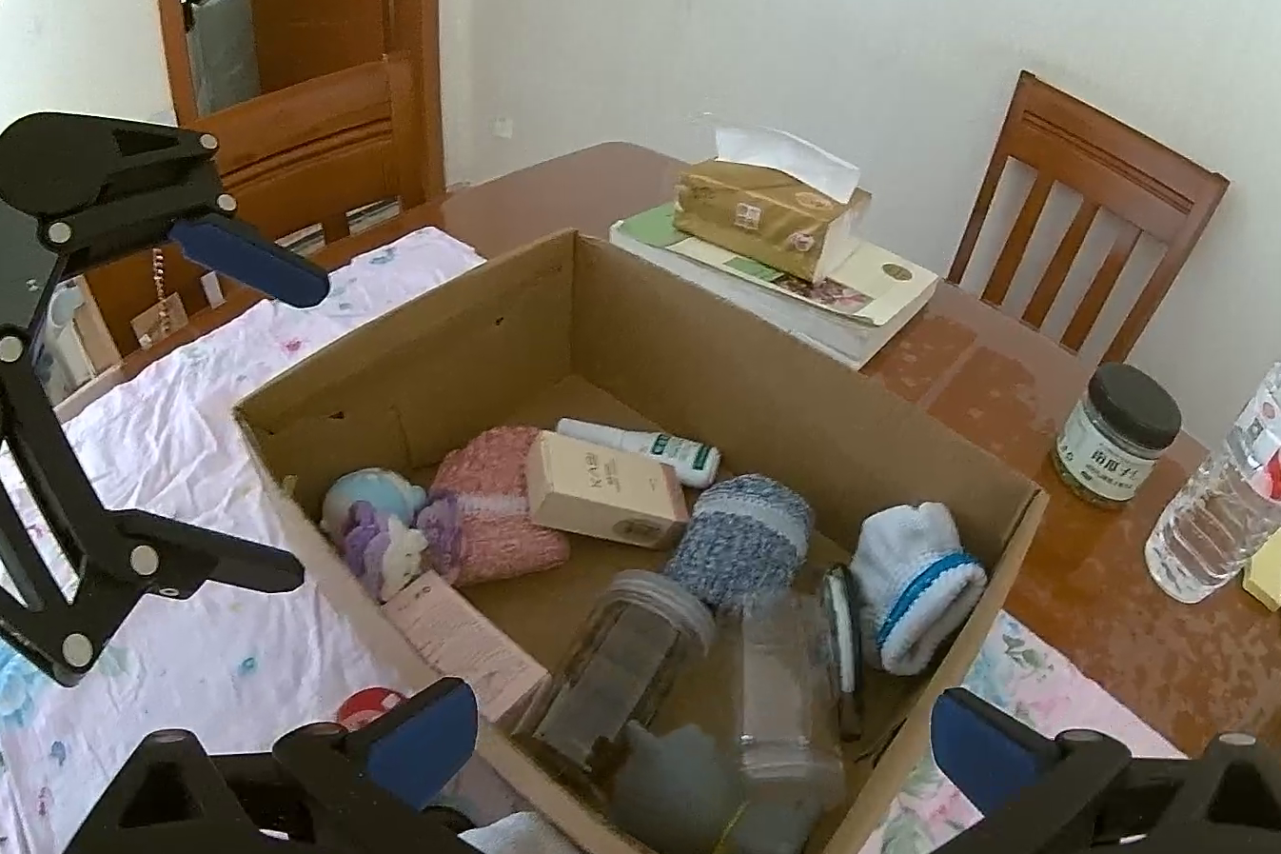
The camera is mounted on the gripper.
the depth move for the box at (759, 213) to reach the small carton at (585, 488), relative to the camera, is closer
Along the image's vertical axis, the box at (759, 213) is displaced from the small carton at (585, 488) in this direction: up.
